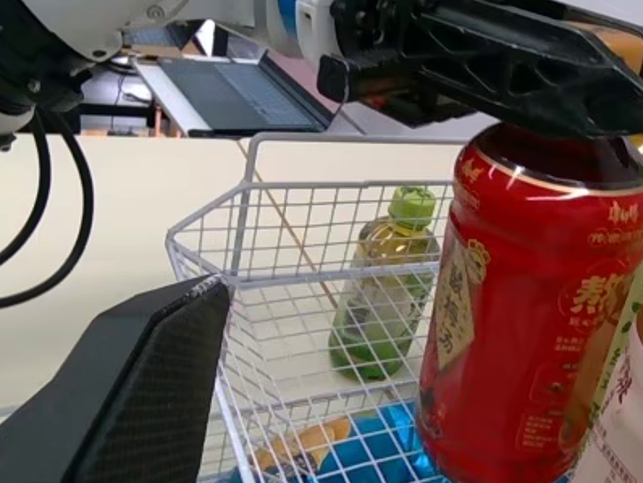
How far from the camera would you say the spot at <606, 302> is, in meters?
0.17 m
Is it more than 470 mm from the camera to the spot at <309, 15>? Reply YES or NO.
NO
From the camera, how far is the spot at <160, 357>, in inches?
3 in
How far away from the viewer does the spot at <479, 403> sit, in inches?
8 in
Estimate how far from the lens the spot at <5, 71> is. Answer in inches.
10 in
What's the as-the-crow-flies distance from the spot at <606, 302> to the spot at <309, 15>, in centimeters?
13 cm
